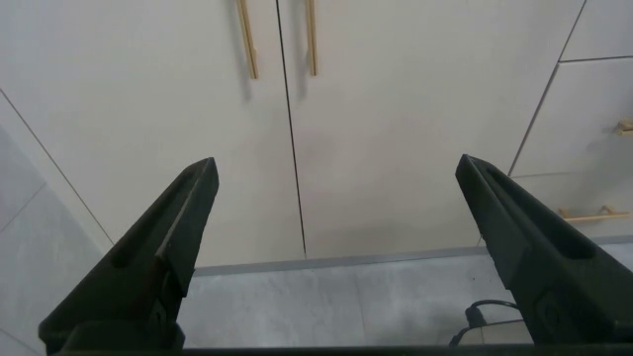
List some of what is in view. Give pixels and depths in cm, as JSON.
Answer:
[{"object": "double cabinet doors", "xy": [397, 148], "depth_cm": 56.8}]

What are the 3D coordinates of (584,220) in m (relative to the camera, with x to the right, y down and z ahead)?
(0.598, 0.082, 0.707)

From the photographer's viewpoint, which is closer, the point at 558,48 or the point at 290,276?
the point at 558,48

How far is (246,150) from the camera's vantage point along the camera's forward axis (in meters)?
0.55

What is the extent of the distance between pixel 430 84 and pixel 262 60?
25.4cm

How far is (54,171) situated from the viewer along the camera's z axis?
0.55 m

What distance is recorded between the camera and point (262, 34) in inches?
16.85

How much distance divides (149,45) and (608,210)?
37.31 inches

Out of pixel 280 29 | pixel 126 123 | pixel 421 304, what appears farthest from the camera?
pixel 421 304

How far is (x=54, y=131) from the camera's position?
49.9 centimetres

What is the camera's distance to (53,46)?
16.56 inches

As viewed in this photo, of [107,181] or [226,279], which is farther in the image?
[226,279]

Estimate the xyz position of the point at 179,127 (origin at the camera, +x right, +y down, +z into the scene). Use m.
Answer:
(-0.212, -0.088, 0.509)

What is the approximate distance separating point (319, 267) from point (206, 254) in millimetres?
300

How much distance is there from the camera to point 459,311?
0.75 meters

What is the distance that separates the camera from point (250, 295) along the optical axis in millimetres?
815

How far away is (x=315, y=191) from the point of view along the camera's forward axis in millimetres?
620

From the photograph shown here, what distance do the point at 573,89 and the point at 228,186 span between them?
599 millimetres
